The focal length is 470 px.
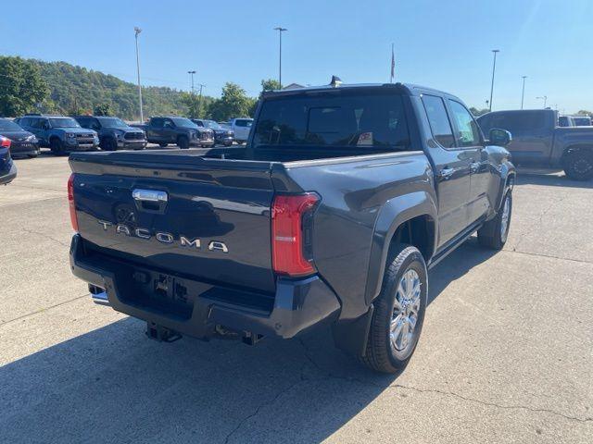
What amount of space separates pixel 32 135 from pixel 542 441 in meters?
20.5

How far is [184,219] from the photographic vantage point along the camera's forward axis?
251 cm

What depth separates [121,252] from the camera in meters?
2.98

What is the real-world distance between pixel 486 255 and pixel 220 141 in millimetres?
22119

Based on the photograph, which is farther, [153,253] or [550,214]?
[550,214]

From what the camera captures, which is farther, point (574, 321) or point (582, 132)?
point (582, 132)

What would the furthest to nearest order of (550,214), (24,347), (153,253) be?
(550,214), (24,347), (153,253)

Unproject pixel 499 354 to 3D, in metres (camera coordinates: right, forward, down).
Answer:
(1.51, 3.47, 0.99)

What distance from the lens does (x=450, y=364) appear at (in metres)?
3.32

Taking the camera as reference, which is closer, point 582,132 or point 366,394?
point 366,394

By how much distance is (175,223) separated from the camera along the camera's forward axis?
2553 millimetres

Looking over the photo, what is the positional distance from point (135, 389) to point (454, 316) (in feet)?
8.82

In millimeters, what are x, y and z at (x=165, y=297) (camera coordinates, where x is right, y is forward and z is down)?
(-779, 2783, 449)

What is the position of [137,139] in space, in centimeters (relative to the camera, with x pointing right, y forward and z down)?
(-759, 2238, -396)

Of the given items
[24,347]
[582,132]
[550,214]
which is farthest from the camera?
[582,132]

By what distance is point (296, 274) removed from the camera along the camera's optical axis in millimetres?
2275

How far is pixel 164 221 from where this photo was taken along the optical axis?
2.60 metres

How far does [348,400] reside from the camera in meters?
2.93

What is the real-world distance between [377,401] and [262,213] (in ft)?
4.90

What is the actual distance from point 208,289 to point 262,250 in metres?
0.46

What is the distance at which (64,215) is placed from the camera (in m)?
7.93

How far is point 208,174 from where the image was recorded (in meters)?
2.38

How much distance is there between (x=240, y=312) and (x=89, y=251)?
1.50m
